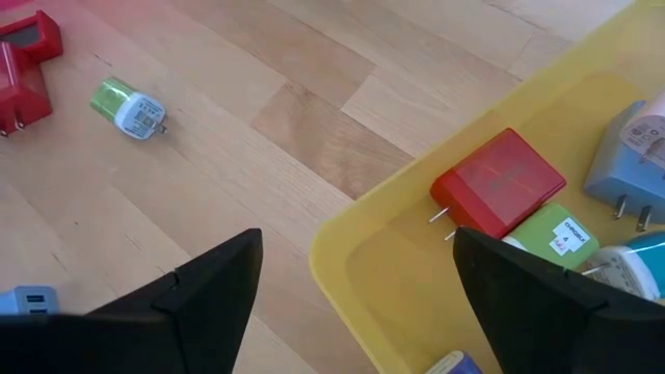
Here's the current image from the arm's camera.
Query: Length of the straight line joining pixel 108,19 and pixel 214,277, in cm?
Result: approx 32.0 centimeters
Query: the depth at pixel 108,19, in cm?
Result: About 29.0 centimeters from the camera.
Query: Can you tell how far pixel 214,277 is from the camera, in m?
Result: I'd say 0.073 meters.
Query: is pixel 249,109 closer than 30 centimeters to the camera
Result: yes
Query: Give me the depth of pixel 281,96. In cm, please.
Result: Roughly 24.9 centimeters from the viewpoint.
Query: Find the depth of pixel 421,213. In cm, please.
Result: The camera is 21.2 centimeters from pixel 421,213.
